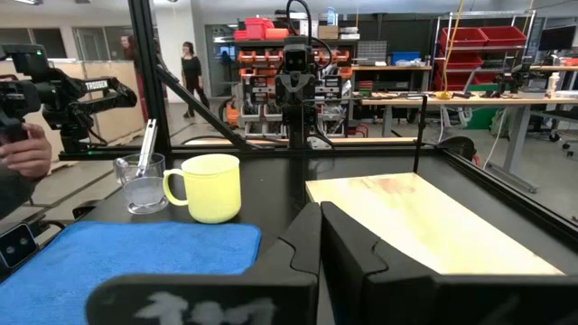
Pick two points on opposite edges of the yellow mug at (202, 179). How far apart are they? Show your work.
True size: about 10.4 cm
Edges: (202, 155), (202, 221)
Size in pixels = 221 - 155 = 66 px
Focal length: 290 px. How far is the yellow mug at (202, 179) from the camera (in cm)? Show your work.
Distance = focal length * true size / size in pixels = 290 * 10.4 / 66 = 45.7 cm
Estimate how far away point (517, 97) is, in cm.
237.8
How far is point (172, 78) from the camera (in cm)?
69.3
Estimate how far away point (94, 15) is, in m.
3.82
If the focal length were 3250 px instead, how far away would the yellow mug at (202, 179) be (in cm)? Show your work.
Distance = focal length * true size / size in pixels = 3250 * 10.4 / 66 = 512.1 cm
